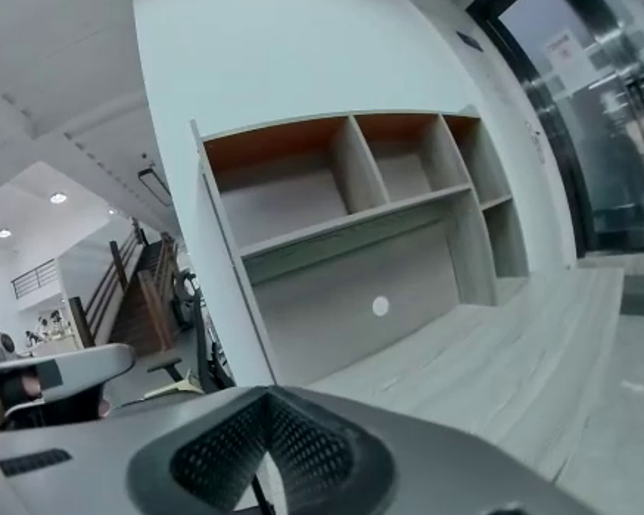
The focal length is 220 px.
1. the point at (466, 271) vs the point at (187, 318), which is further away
the point at (187, 318)
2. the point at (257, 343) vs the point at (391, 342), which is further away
the point at (391, 342)
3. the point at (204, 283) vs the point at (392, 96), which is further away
the point at (392, 96)
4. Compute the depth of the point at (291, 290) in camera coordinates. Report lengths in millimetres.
~472 mm
